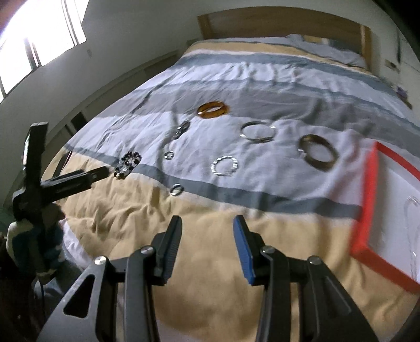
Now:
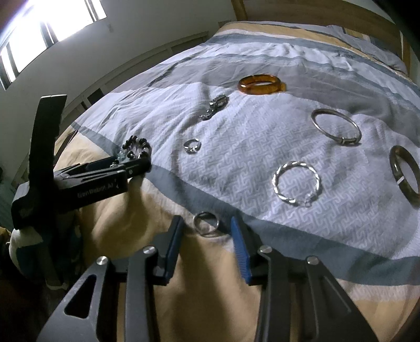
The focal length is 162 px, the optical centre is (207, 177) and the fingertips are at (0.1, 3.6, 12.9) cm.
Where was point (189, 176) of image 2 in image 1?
[168, 171]
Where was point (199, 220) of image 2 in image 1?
[173, 189]
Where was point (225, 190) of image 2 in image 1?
[187, 174]
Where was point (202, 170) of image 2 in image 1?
[175, 167]
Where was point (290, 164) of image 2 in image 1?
[222, 158]
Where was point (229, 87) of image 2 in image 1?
[191, 114]
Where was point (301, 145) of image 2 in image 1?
[228, 147]
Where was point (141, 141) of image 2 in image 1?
[135, 154]
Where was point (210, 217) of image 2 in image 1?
[178, 186]
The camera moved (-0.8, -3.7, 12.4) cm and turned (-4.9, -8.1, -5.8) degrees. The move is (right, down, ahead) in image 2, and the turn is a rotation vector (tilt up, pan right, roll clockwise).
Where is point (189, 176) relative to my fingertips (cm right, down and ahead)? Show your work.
Match in image 1: (168, 171)
Lens distortion: small
Corrected for the turn = (168, 171) rotated by (4.9, 8.1, 5.8) degrees = (193, 155)
Disparity in y = 155 - 176 = -21 px
Pixels from centre = 155 - 177 = -22 px
Depth = (focal length * move down - pixels from centre * move ahead) / disparity = (162 * (-3.7) - (-22) * 12.4) / (-21) = (-599.4 - (-272.8)) / (-21) = -326.6 / (-21) = 15.6 cm
Right of the camera = (x - centre x) * depth / focal length = (189 - 207) * 15.6 / 162 = -1.7 cm
Down from the camera = (y - centre y) * depth / focal length = (176 - 177) * 15.6 / 162 = -0.1 cm
Offset = (right, down, depth) - fingertips = (-1.7, -0.1, 15.6) - (0.1, 3.6, 12.9) = (-1.8, -3.7, 2.7) cm
Between the fingers? no
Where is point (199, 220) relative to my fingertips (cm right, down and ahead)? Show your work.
Match in image 1: (173, 189)
Lens distortion: small
Corrected for the turn = (173, 189) rotated by (4.9, 8.1, 5.8) degrees = (196, 173)
Disparity in y = 173 - 220 = -47 px
Pixels from centre = 173 - 177 = -4 px
Depth = (focal length * move down - pixels from centre * move ahead) / disparity = (162 * (-3.7) - (-4) * 12.4) / (-47) = (-599.4 - (-49.6)) / (-47) = -549.8 / (-47) = 11.7 cm
Right of the camera = (x - centre x) * depth / focal length = (199 - 207) * 11.7 / 162 = -0.6 cm
Down from the camera = (y - centre y) * depth / focal length = (220 - 177) * 11.7 / 162 = 3.1 cm
Offset = (right, down, depth) - fingertips = (-0.6, 3.1, 11.7) - (0.1, 3.6, 12.9) = (-0.7, -0.5, -1.2) cm
Between the fingers? yes
